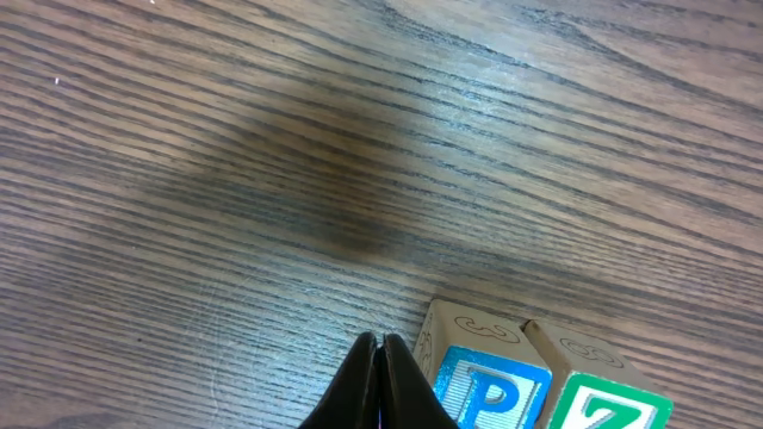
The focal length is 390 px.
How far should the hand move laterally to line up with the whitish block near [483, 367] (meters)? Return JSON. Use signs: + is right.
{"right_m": 0.027}
